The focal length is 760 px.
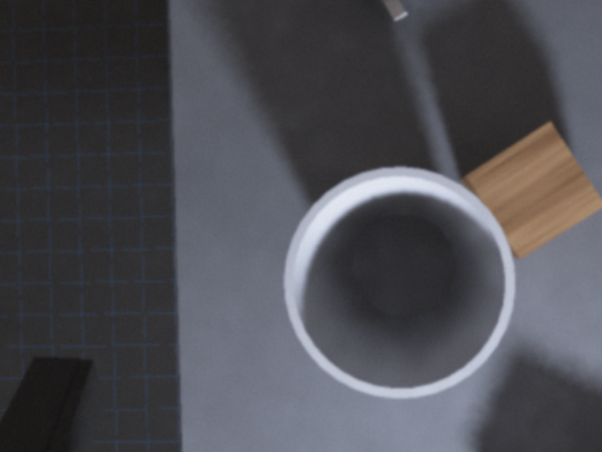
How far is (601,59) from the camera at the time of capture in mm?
331

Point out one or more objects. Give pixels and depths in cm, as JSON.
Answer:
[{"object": "cube", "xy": [534, 191], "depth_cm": 29.7}, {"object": "cup", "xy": [400, 283], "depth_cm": 34.1}]

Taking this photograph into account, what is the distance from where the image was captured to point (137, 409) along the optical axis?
114.9 cm

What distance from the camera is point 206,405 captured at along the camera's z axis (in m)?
0.359

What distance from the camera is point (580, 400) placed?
1.092ft

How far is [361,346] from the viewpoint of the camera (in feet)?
0.920

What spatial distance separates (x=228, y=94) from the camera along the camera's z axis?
35.7cm
